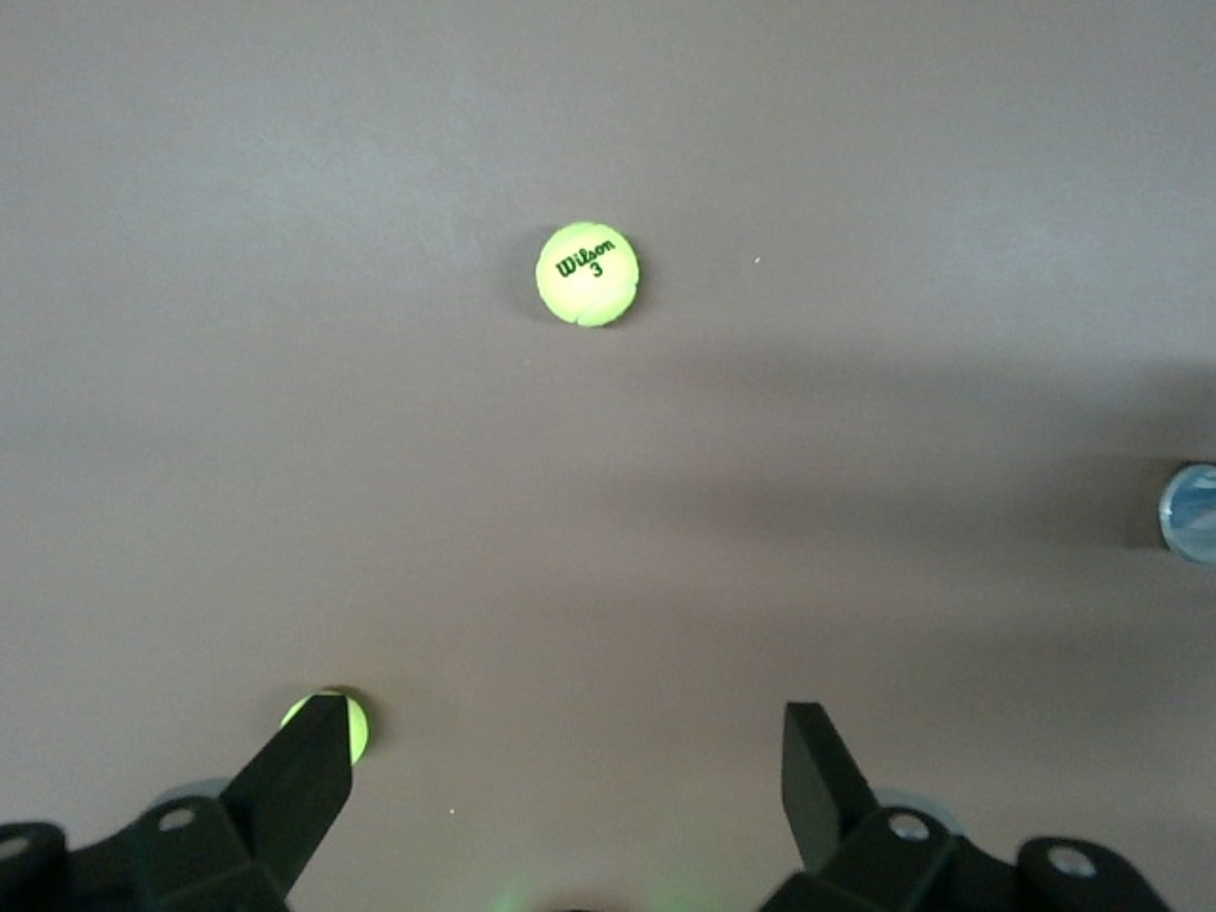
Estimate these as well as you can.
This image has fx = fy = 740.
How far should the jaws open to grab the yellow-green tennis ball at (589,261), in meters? 0.067 meters
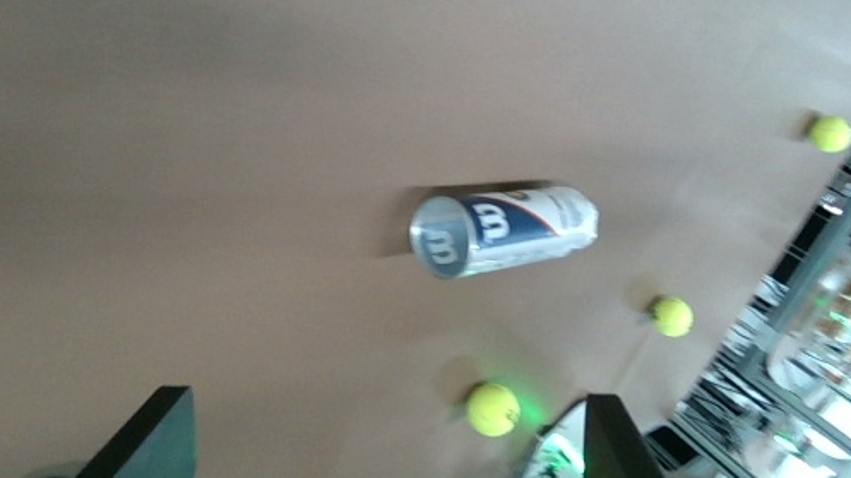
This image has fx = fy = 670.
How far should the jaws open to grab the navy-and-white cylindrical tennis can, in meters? 0.072 meters
